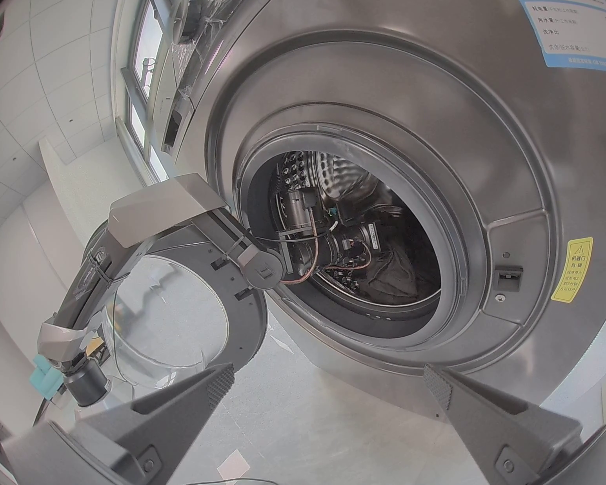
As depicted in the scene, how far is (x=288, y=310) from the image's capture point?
0.44m

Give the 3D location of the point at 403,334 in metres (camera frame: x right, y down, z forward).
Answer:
(0.137, 0.126, 0.242)

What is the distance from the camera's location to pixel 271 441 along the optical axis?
0.45 meters

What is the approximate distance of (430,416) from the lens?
12.38 inches

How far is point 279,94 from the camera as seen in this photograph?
0.510ft

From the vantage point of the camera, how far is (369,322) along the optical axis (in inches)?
12.85

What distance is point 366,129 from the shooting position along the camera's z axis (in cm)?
13.1

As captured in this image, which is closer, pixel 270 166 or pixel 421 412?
pixel 270 166

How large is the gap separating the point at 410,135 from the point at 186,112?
11.40 inches

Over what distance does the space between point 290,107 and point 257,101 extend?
0.04m

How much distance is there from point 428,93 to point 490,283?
146 millimetres

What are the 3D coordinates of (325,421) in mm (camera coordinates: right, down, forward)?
(54, 504, 445)

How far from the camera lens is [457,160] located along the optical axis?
102mm

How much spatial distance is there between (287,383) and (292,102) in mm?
771

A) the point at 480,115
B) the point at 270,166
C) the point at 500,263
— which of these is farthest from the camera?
the point at 270,166

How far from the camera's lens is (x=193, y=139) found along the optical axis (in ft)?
0.91

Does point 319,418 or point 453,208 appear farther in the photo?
point 319,418

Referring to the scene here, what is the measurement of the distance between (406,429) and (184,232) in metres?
0.65

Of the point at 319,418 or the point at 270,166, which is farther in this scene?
the point at 319,418

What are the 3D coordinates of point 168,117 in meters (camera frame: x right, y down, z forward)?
(-0.221, -0.205, 0.275)

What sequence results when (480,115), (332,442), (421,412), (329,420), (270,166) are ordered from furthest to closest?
(329,420) > (332,442) > (421,412) > (270,166) > (480,115)

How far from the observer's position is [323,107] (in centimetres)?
14.1

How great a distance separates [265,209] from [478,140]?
302 millimetres
